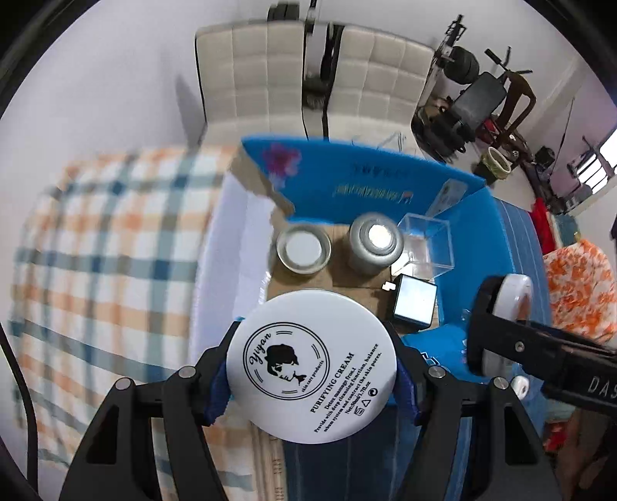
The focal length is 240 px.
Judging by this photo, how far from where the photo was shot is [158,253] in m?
0.28

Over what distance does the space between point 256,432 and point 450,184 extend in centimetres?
39.3

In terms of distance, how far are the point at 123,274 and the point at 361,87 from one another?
3.162ft

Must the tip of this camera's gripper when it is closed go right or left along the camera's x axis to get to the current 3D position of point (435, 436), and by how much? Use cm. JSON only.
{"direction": "right", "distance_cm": 3.6}

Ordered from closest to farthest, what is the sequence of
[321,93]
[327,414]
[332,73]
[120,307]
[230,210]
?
[327,414], [230,210], [120,307], [332,73], [321,93]

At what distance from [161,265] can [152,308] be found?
0.06 metres

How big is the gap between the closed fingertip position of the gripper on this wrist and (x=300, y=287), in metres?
0.15

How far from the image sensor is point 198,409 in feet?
0.20

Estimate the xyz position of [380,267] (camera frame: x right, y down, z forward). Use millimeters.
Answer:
(80, 7, 260)

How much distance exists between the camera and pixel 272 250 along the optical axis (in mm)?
290

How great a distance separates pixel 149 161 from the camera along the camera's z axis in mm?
331

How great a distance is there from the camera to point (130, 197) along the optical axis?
30.1cm

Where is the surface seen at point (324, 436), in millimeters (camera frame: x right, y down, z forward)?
(6, 72, 78)

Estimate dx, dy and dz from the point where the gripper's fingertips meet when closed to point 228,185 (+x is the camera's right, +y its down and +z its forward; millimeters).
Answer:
(-77, -107, 78)

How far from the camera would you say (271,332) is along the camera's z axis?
0.09 meters

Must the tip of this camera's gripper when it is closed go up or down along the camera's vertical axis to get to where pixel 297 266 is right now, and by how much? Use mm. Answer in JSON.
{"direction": "up", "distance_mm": 29}

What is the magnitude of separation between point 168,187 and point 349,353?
366 mm

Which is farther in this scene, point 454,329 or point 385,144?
point 385,144

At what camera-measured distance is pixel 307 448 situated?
0.22 m

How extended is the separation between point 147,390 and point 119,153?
48.9 cm

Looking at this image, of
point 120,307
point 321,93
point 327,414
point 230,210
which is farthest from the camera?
point 321,93

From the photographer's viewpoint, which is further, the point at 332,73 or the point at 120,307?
the point at 332,73

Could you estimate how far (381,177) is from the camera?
26.0 centimetres

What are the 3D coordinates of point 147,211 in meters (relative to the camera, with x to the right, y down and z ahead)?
(-0.251, -0.077, 0.297)

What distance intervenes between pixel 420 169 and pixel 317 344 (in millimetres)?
251

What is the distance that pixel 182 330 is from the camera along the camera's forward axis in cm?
25.2
